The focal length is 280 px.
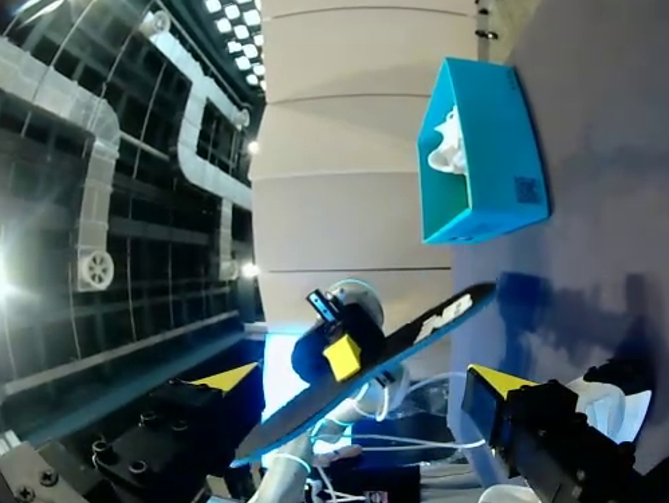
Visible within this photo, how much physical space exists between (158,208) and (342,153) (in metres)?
3.85

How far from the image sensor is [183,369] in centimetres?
424.2

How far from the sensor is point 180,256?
4757 mm

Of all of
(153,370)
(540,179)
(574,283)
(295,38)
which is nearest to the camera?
(574,283)

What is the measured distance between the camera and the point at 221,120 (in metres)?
5.10

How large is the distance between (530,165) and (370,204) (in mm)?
1532

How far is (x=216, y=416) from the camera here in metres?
0.07

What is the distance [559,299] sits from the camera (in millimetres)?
313

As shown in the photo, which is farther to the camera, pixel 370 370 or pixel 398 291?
pixel 398 291

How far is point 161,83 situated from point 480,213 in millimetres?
5338

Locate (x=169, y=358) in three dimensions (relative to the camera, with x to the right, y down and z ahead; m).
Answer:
(-3.016, 1.844, 4.180)

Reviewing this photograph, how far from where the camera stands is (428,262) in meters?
1.90

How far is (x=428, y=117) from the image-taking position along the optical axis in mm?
596

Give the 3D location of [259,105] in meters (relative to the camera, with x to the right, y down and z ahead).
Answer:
(-1.674, -3.131, 5.348)

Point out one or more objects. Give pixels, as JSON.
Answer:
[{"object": "insole", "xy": [433, 323]}]

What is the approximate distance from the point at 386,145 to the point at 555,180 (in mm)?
1669

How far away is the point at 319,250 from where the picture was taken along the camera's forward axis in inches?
78.02
